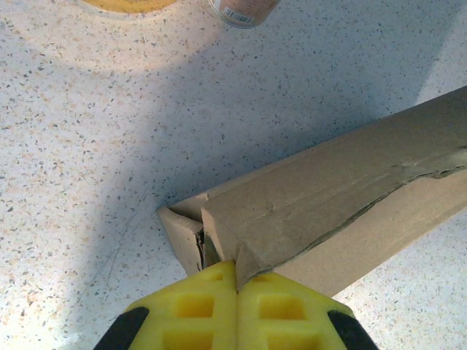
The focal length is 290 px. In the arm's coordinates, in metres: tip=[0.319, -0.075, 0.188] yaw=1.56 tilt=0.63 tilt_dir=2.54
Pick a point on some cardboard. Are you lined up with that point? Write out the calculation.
Cardboard: at (322, 215)
Going straight down, the gripper lands at: (167, 222)
Offset right in the picture ≈ 0.024 m
Offset up in the picture ≈ 0.021 m
Picture right, in the arm's axes = (cos(yaw), sin(yaw)) = (cos(1.56), sin(1.56)) = (0.011, 1.000)
Picture up, in the arm's axes = (-sin(yaw), cos(yaw)) = (-1.000, 0.011)
Move = offset right × picture right + offset up × picture up = 0.024 × (0.011, 1.000) + 0.021 × (-1.000, 0.011) = (-0.021, 0.024) m
New position = tip + move = (0.319, -0.075) + (-0.021, 0.024) = (0.298, -0.051) m
Length of the move = √((-0.021)² + 0.024²) = 0.032 m
Lined up (within 0.02 m)? 0.032 ≥ 0.02, so no
